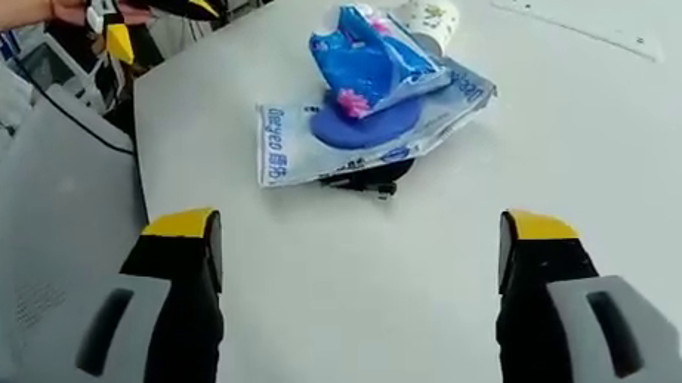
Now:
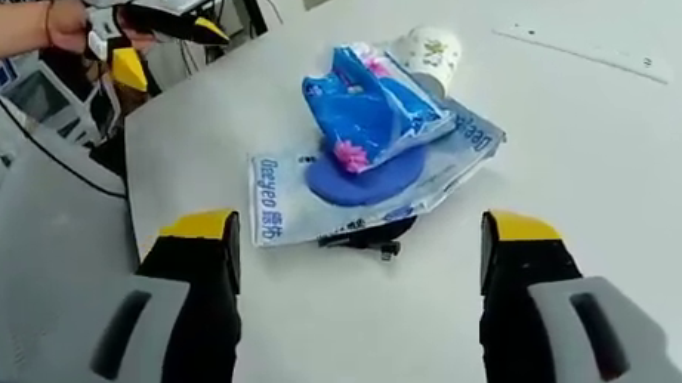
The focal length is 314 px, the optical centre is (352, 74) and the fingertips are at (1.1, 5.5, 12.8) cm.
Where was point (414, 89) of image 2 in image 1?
[414, 47]
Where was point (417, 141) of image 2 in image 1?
[414, 91]
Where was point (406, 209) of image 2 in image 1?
[402, 149]
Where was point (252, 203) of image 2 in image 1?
[259, 146]
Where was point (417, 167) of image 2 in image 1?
[414, 115]
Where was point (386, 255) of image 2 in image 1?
[383, 194]
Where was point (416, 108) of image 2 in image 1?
[414, 63]
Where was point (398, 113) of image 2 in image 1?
[398, 65]
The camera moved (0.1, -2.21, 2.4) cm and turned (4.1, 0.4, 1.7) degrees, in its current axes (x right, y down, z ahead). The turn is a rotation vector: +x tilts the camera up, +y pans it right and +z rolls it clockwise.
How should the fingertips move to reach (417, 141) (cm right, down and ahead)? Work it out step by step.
In image 1: (414, 91)
Lens distortion: too large to triangulate
Estimated depth ≈ 24.7 cm
Right of the camera ≈ 5.3 cm
Down from the camera ≈ 5.5 cm
From the fingertips = (right, down, depth) − fingertips = (5.3, 5.5, 24.7) − (1.1, 5.5, 12.8) = (4.2, 0.0, 11.9) cm
Would closing now pinch that exact spot? no
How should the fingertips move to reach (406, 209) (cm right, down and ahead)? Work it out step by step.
In image 1: (402, 149)
Lens distortion: too large to triangulate
Estimated depth ≈ 20.3 cm
Right of the camera ≈ 3.8 cm
Down from the camera ≈ 9.5 cm
From the fingertips = (right, down, depth) − fingertips = (3.8, 9.5, 20.3) − (1.1, 5.5, 12.8) = (2.7, 4.0, 7.5) cm
Would closing now pinch that exact spot? no
